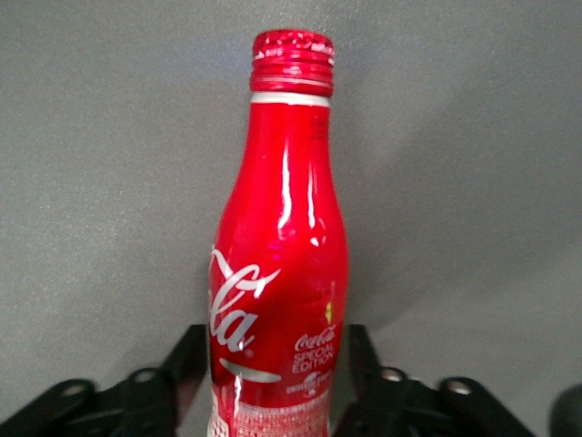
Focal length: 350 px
Does pixel [407, 178] appear closer to the camera than the red bottle located at [282, 228] in this picture?
A. Yes B. No
B

Which one is more in the foreground, pixel [453, 313] or pixel [183, 402]?
A. pixel [183, 402] B. pixel [453, 313]
A

What distance is there between pixel [511, 162] and the red bottle located at [282, 228]?
A. 4.4 in B. 2.1 in
A

I'd like to know how much farther pixel [566, 52] is than pixel [398, 395] from where the camera is.
A. 1.9 in B. 3.9 in
A

Is pixel [88, 284] more than 3 in from where the picture was taken?
A. Yes B. No
A

depth from camera for pixel [511, 162]
A. 10.0 in B. 6.0 in C. 3.6 in
B

